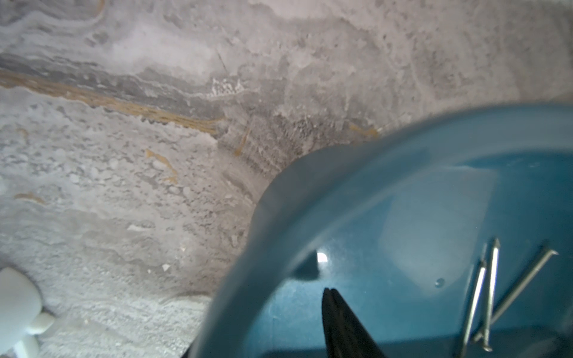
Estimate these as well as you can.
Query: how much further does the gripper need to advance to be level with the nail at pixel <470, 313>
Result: About 1.3 cm
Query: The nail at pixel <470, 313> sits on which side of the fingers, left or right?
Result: Right
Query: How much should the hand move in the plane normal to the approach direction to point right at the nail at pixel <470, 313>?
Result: 11.5 cm to the right and 3.5 cm down
